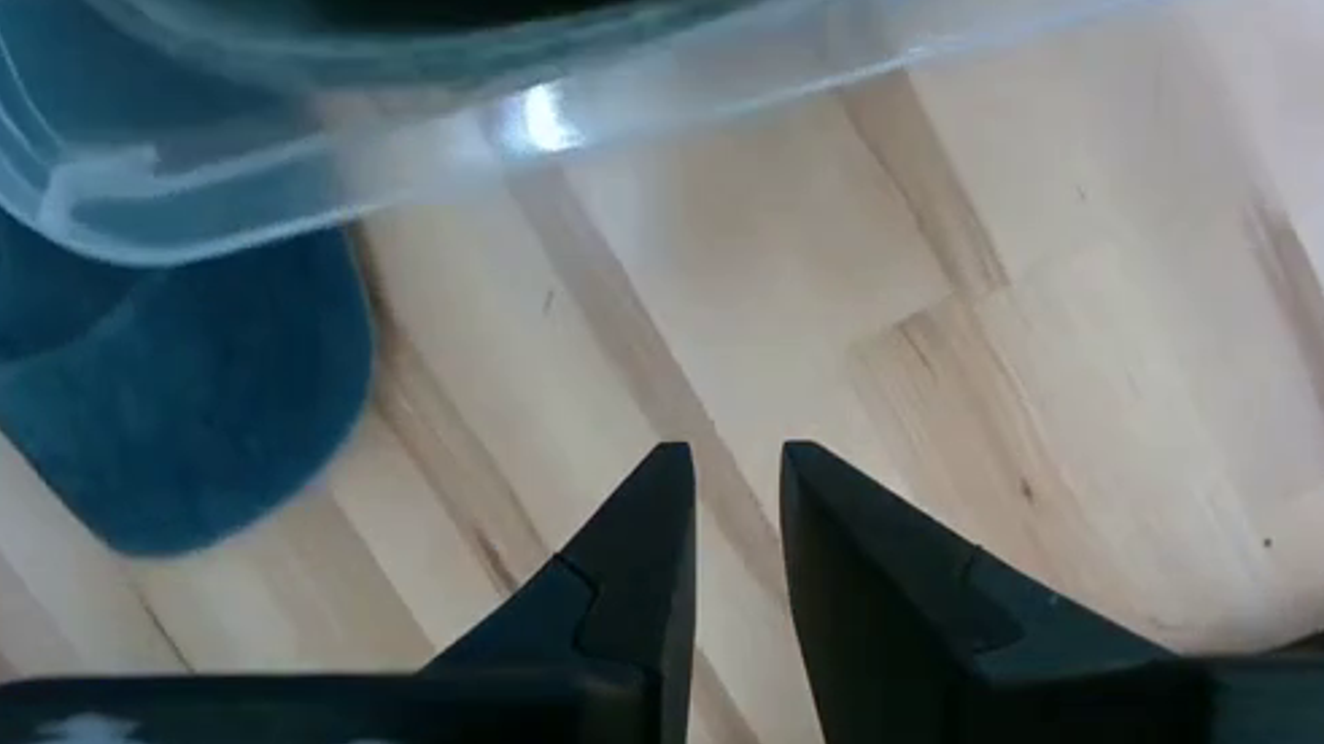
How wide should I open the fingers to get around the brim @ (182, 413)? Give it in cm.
8.8 cm.
